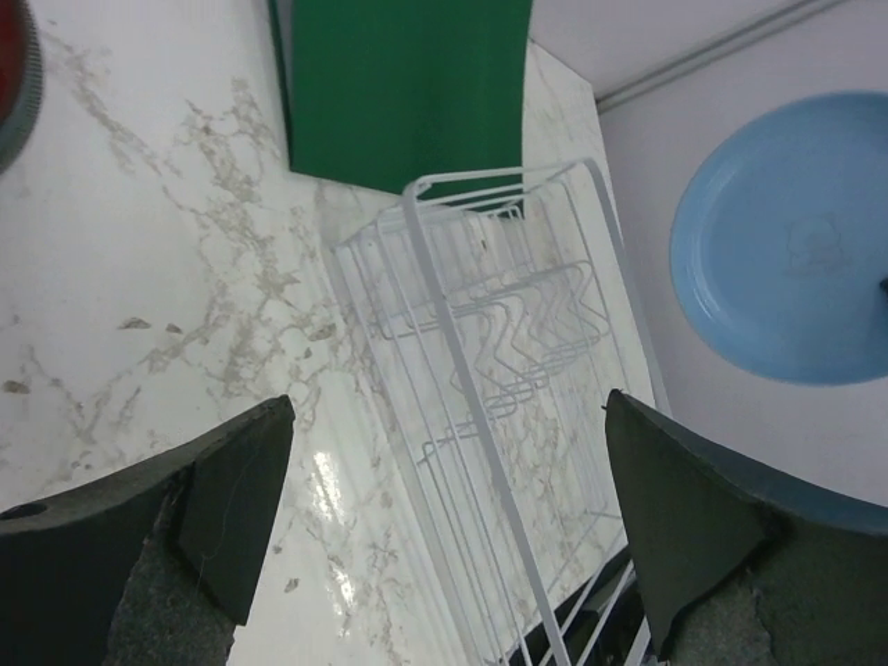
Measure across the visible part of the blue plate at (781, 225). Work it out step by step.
Physical size ≈ 18.9 cm
Edge pixels: (779, 108), (779, 379)
Size in pixels = 379 − 108 = 271 px
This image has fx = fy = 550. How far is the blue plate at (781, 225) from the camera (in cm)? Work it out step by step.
Depth = focal length × physical size ÷ size in pixels = 550 × 18.9 ÷ 271 = 38.4 cm
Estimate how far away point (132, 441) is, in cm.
28.5
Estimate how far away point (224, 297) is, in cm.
34.0
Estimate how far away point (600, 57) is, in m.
0.840
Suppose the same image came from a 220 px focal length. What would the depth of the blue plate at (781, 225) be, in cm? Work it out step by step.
Depth = focal length × physical size ÷ size in pixels = 220 × 18.9 ÷ 271 = 15.3 cm
